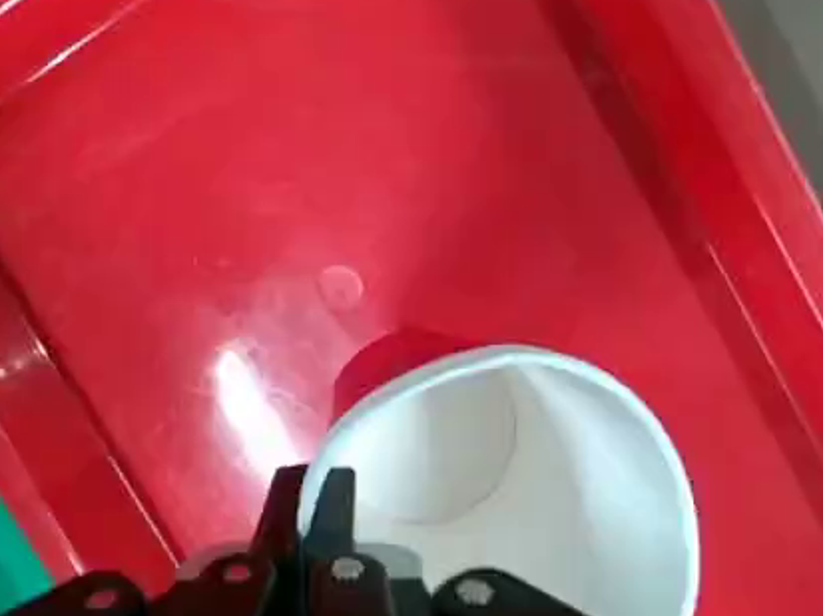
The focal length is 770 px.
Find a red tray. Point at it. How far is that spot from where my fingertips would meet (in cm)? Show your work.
Where the fingertips would meet: at (319, 499), depth ≈ 15.6 cm
Red tray: at (373, 64), depth ≈ 23.6 cm
Ahead = object depth − fingertip depth = 23.6 − 15.6 = 8.0 cm
Right of the fingertips ≈ 1.2 cm
Down from the fingertips ≈ -10.5 cm
Straight-line distance = √(ahead² + right² + down²) = √(8.0² + 1.2² + (-10.5)²) = 13.3 cm
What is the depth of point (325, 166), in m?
0.245
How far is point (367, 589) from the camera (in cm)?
10.3
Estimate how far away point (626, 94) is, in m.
0.224
